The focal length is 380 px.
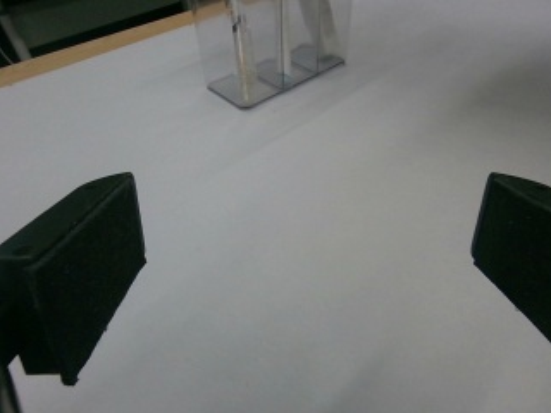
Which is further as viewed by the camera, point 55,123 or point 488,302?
point 55,123

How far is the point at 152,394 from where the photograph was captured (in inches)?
6.10

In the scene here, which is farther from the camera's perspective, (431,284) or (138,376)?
(431,284)

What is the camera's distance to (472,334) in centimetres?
16.8

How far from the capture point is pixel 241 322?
177 millimetres

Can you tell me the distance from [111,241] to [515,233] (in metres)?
0.088

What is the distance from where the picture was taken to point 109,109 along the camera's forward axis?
32.1cm

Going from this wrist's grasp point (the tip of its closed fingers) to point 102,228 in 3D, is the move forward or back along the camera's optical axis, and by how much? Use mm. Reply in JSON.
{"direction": "back", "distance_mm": 37}

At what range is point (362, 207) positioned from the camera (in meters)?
0.227

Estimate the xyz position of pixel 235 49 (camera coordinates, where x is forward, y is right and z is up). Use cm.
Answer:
(27.8, -3.0, 11.7)

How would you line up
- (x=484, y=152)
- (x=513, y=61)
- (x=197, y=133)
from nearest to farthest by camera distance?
(x=484, y=152) < (x=197, y=133) < (x=513, y=61)

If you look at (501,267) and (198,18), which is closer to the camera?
(501,267)

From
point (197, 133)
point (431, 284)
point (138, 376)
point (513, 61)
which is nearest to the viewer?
point (138, 376)

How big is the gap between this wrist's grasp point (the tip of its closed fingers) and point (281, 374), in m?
0.085

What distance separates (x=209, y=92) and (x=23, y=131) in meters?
0.153

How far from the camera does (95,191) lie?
0.264 ft

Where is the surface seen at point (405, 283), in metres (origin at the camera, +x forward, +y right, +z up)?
(0.188, 0.066, -0.039)

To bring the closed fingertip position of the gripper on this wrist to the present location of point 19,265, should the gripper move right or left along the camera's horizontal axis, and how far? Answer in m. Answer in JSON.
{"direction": "left", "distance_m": 0.051}

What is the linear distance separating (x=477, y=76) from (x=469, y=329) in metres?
0.261

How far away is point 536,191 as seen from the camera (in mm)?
81

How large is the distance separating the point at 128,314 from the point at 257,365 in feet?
0.226

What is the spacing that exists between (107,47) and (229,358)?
428mm

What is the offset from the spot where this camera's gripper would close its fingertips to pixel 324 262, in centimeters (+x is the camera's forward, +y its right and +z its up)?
(8.8, 1.5, -2.8)

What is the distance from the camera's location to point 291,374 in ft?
0.521

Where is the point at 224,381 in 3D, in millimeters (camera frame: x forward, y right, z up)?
(158, -22, -74)

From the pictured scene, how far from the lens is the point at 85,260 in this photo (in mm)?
70
